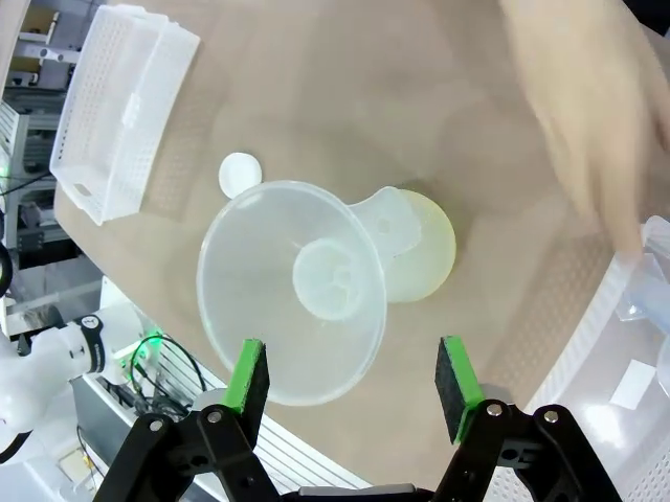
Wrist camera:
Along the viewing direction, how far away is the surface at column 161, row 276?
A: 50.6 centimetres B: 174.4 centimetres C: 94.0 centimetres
A

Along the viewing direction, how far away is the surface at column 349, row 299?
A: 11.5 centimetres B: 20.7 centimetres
B

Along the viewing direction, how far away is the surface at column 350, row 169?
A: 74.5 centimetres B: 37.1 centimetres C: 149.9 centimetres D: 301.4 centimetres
B

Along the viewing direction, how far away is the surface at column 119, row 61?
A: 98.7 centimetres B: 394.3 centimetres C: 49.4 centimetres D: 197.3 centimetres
C

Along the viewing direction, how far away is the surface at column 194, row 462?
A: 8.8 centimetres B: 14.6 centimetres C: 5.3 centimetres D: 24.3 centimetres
A

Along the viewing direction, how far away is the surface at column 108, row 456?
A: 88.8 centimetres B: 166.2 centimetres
A

